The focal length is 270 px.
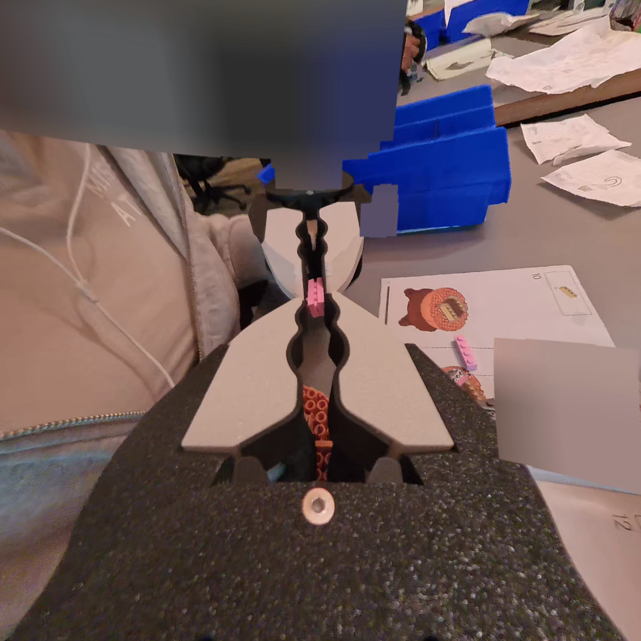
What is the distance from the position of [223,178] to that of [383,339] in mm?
3615

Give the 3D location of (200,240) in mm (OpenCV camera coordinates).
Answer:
(-107, -71, 239)

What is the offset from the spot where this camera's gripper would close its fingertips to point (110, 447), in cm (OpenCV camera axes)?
(-11.6, 8.2, 0.8)

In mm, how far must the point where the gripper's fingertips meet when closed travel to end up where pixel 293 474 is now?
101

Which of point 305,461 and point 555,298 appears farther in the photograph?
point 555,298

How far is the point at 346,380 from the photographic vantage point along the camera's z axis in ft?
0.26

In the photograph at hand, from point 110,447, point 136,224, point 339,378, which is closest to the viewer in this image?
point 339,378

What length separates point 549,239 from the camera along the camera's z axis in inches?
11.38

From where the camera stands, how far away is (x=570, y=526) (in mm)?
146

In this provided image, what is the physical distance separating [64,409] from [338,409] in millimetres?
154

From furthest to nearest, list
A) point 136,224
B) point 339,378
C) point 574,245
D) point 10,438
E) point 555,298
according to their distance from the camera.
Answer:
point 574,245, point 555,298, point 136,224, point 10,438, point 339,378

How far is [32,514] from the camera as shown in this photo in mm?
126

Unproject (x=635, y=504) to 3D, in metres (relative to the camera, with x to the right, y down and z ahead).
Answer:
(0.168, 0.099, 0.144)

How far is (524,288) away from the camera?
0.26 metres

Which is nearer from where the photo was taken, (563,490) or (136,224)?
(563,490)

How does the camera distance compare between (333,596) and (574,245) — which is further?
(574,245)

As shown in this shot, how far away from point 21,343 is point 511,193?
0.50 meters

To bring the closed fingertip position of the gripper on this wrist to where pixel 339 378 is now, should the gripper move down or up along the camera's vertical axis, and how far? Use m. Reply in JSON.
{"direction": "down", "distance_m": 0.028}

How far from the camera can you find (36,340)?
5.40 inches

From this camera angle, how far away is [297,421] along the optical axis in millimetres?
71

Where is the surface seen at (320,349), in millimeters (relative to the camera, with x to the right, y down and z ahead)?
(0, 29, 275)

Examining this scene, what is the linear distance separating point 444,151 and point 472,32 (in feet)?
3.92

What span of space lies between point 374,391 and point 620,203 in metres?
0.39

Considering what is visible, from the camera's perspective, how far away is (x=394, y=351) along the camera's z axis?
0.09m

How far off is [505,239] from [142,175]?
0.36 metres

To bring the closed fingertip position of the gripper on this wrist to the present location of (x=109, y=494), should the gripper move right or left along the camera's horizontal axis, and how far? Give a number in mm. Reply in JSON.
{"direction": "left", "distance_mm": 41}

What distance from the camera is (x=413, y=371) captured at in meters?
0.08
